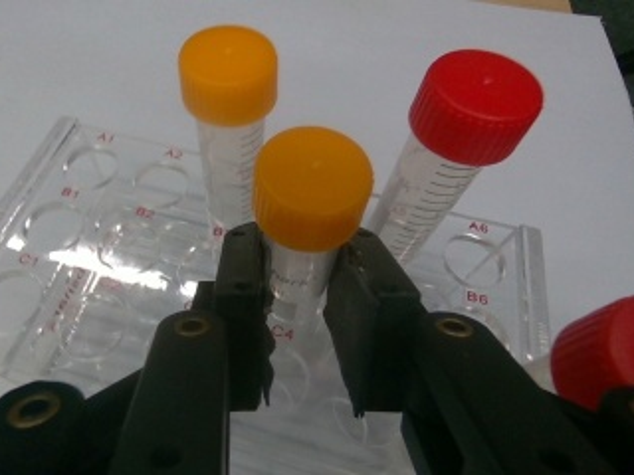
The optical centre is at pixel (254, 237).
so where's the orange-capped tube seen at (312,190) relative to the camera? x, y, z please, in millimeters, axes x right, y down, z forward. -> 8, -6, 59
